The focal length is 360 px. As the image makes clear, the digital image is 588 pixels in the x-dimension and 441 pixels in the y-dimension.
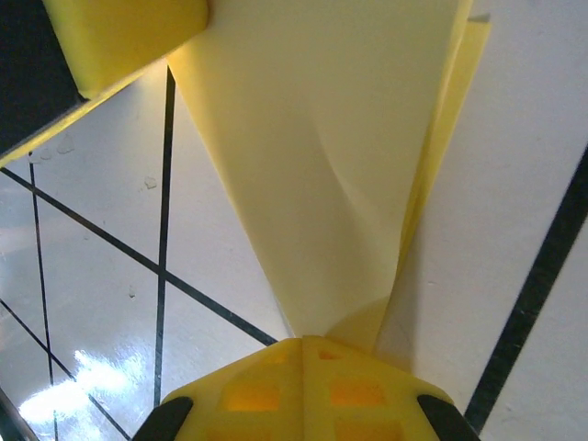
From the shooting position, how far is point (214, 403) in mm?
62

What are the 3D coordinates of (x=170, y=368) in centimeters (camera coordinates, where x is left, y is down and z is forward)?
(4.7, 5.5, 13.7)

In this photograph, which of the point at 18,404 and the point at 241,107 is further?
the point at 18,404

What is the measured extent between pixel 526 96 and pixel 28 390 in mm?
328

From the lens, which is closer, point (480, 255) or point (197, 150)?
point (480, 255)

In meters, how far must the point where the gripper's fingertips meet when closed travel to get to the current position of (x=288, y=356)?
0.015

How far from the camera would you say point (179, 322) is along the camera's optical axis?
0.415ft

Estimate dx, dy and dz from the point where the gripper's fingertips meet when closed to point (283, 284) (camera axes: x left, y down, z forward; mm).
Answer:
(5, -19, 2)

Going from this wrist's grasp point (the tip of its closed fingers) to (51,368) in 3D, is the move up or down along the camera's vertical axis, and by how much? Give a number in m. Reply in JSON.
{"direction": "down", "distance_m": 0.052}

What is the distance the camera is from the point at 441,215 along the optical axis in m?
0.069

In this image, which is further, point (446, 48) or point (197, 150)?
point (197, 150)

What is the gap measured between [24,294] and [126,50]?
208mm

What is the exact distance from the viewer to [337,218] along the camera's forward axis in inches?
3.19

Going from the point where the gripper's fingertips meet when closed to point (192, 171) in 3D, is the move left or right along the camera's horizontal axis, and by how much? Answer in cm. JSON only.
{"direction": "left", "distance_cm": 3.2}

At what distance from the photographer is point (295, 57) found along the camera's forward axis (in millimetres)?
79

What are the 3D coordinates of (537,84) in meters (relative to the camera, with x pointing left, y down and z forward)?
(-0.038, -0.022, 0.056)

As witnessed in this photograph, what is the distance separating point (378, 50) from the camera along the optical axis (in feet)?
0.224

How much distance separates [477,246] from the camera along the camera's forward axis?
6.6 centimetres

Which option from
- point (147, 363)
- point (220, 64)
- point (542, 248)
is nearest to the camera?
point (542, 248)

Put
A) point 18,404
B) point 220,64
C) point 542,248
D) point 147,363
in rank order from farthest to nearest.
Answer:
point 18,404 > point 147,363 > point 220,64 > point 542,248

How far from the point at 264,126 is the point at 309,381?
0.058 metres

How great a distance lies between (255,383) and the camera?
7.0 centimetres

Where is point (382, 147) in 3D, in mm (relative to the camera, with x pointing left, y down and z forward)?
(-18, -15, 72)

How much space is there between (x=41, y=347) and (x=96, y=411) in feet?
0.205

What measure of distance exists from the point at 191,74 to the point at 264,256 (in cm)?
5.2

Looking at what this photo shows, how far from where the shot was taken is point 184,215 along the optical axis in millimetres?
113
